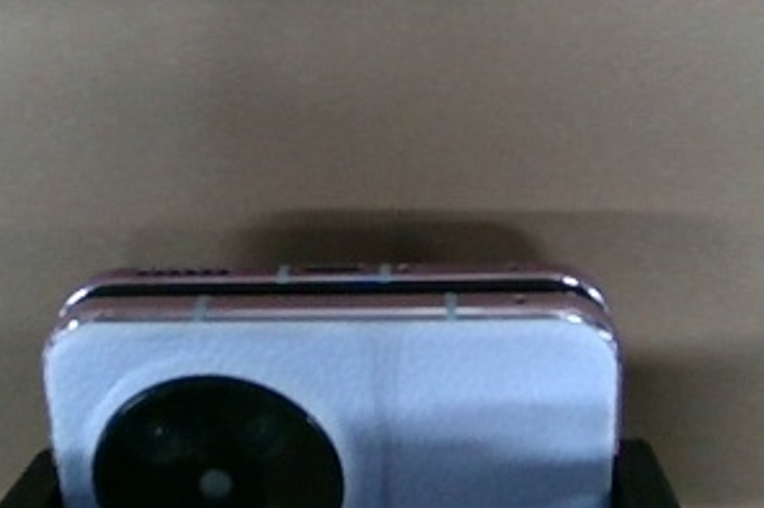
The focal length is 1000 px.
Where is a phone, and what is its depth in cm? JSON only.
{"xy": [334, 468], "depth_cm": 12.4}
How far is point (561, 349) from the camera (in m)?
0.12
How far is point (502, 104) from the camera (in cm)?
14.3
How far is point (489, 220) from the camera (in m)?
0.15
